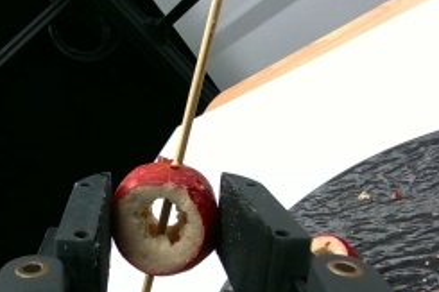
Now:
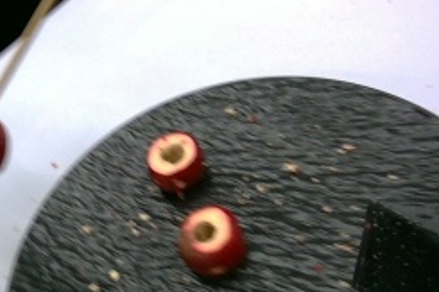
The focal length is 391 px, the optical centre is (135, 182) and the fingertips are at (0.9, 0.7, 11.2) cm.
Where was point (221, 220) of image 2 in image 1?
out of view
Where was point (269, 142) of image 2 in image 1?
[434, 212]
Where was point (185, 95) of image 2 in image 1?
[305, 199]
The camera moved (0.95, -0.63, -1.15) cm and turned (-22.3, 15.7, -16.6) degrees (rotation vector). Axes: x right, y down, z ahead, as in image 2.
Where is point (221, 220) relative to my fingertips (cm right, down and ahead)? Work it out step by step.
In image 1: out of view, so can't triangulate
Estimated depth ~ 16.4 cm
Right of the camera = (x - centre x) * depth / focal length = (221 - 135) * 16.4 / 391 = 3.6 cm
Down from the camera = (y - centre y) * depth / focal length = (220 - 182) * 16.4 / 391 = 1.6 cm
From the fingertips = (right, down, depth) - fingertips = (3.6, 1.6, 16.4) - (0.9, 0.7, 11.2) = (2.7, 0.9, 5.2) cm
If I closed now, would that point be between the fingertips? no
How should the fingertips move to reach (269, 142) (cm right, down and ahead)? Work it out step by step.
In image 1: (434, 212)
Lens distortion: small
Corrected for the turn = (434, 212) rotated by (22.3, -15.7, 16.6) degrees = (296, 125)
Shift in x = 296 - 269 = 27 px
Pixels from centre = 296 - 135 = 161 px
Depth = (focal length * move right - pixels from centre * move ahead) / shift = (391 * 0.95 - 161 * (-1.15)) / 27 = (371.45 - (-185.15)) / 27 = 556.6 / 27 = 20.6 cm
Right of the camera = (x - centre x) * depth / focal length = (269 - 135) * 20.6 / 391 = 7.1 cm
Down from the camera = (y - centre y) * depth / focal length = (142 - 182) * 20.6 / 391 = -2.1 cm
From the fingertips = (right, down, depth) - fingertips = (7.1, -2.1, 20.6) - (0.9, 0.7, 11.2) = (6.2, -2.8, 9.4) cm
If I closed now, would that point be between the fingertips? no
